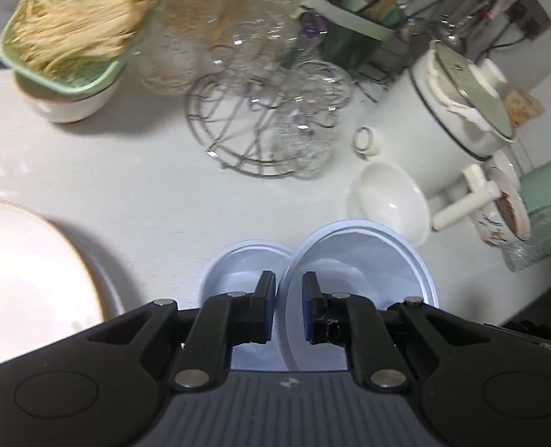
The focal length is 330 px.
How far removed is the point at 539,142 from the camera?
738mm

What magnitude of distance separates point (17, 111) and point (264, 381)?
0.36m

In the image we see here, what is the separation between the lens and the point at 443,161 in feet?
1.23

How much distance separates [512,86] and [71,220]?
40.90 inches

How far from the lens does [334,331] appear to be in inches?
4.16

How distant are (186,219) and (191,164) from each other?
6.3cm

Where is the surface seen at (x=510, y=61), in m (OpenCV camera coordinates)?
(0.593, -0.403, 0.614)

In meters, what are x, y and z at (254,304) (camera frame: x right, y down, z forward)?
(-0.007, 0.027, 0.110)

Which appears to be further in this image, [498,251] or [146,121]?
[498,251]

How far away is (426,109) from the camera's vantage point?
34.6 cm

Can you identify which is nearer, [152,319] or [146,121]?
[152,319]

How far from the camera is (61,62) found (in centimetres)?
21.2

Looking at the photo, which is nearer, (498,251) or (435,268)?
(435,268)

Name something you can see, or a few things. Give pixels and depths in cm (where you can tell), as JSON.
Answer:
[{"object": "pale blue bowl", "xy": [357, 265], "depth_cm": 21.4}, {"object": "red-lidded jar", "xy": [201, 2], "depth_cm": 27.1}, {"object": "empty white bowl", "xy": [390, 198], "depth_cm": 42.8}, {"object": "flowered plate", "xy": [2, 292]}, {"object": "white pot", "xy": [447, 117], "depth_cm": 33.2}]

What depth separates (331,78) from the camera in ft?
0.91

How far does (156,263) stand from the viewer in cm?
27.5

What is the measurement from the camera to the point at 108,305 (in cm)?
20.9

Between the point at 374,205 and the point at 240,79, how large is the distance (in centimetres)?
23.3
